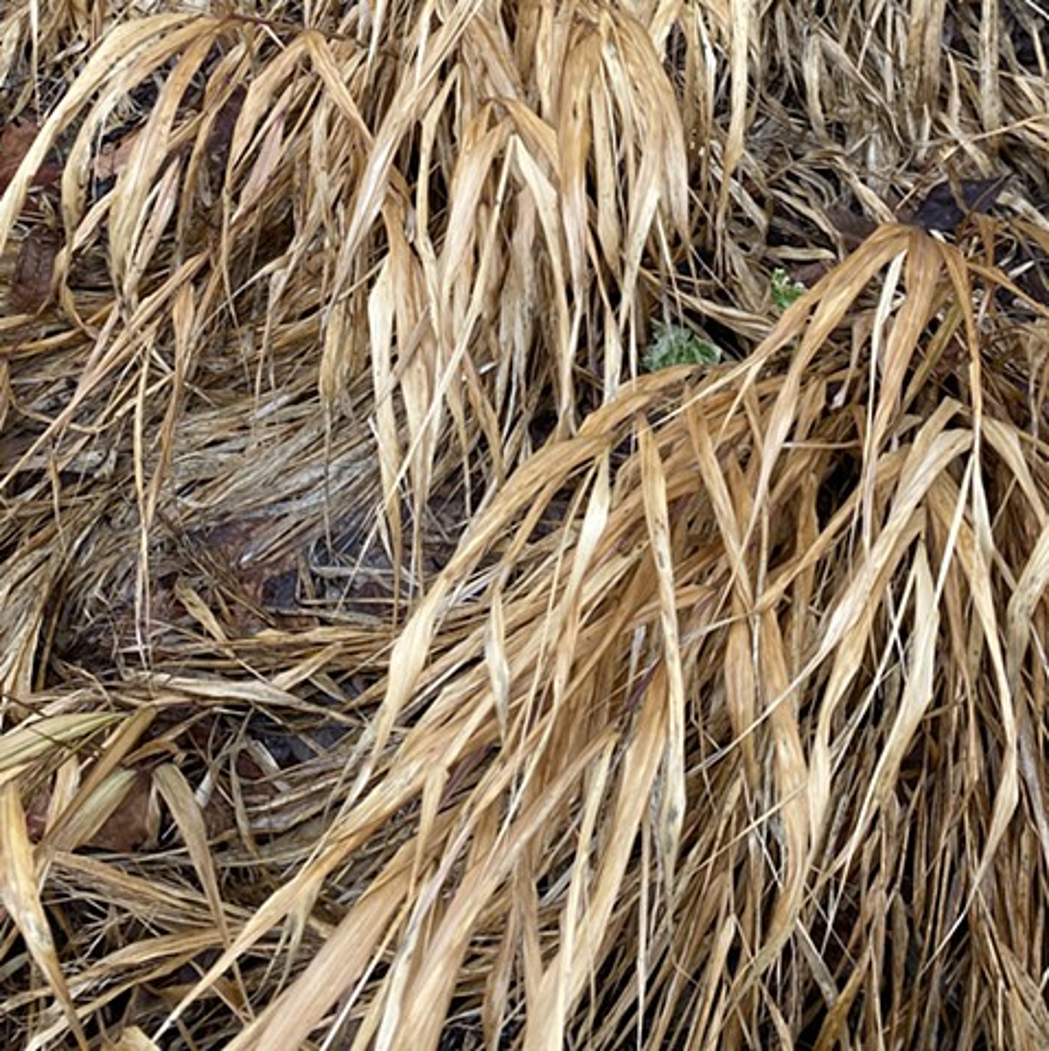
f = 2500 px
Measured from the camera, the farther of the brown leaf seen at column 33, row 272 and the point at column 800, row 469 is the brown leaf seen at column 33, row 272.
In this image, the depth of the point at column 428, row 314 is roughly 1.31 metres.
The estimated depth of the point at column 314, row 730 from the camera is 1.34 metres.
The point at column 303, row 596 sits 1.39 metres from the camera.
The distance of the point at column 314, row 730 from the brown leaf seen at column 33, row 272 is about 0.35 metres.
